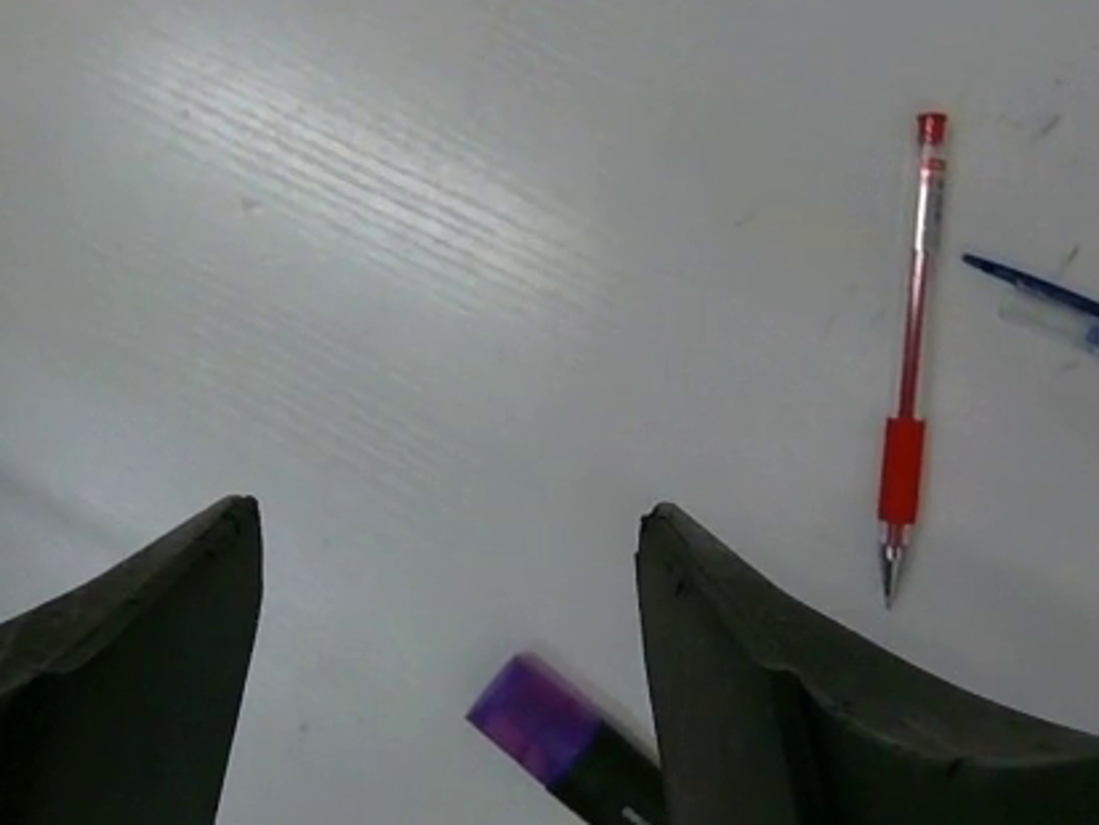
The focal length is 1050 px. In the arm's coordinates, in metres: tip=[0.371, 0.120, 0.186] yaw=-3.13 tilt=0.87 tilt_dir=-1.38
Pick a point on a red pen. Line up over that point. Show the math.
Red pen: pixel (903, 435)
Where the gripper would land: (588, 444)
Gap right in the picture ≈ 0.088 m
Gap up in the picture ≈ 0.005 m
Picture right, in the arm's axes = (cos(yaw), sin(yaw)) = (cos(-3.13), sin(-3.13)) = (-1.000, -0.012)
Picture up, in the arm's axes = (-sin(yaw), cos(yaw)) = (0.012, -1.000)
Move = gap right * picture right + gap up * picture up = 0.088 * (-1.000, -0.012) + 0.005 * (0.012, -1.000) = (-0.088, -0.006) m
Goal = tip + move = (0.371, 0.120) + (-0.088, -0.006) = (0.283, 0.114) m
Distance to move = sqrt((-0.088)^2 + (-0.006)^2) = 0.088 m
Lined up before moving (within 0.02 m)? 0.088 >= 0.02, so no
